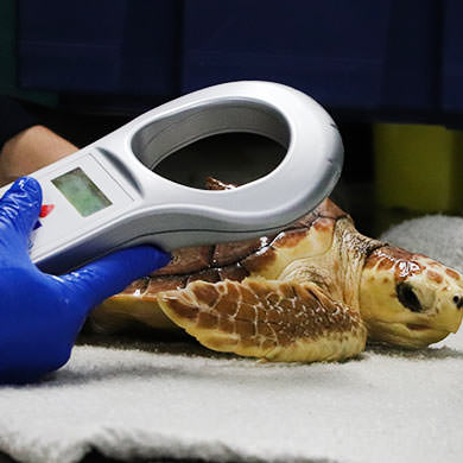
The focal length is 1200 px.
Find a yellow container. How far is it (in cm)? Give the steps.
Position in the image: (419, 167)
Edges: (373, 133), (462, 196)
Span in the image = √((462 − 373)² + (196 − 133)²) = 109 px
True span ≈ 12.3 cm
Depth = focal length × true span ÷ span in the image = 1200 × 12.3 ÷ 109 = 135.4 cm
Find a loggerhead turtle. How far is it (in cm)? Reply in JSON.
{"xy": [295, 292], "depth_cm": 79.8}
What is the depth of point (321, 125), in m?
0.707
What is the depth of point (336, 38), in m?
1.112
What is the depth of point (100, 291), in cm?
68.1
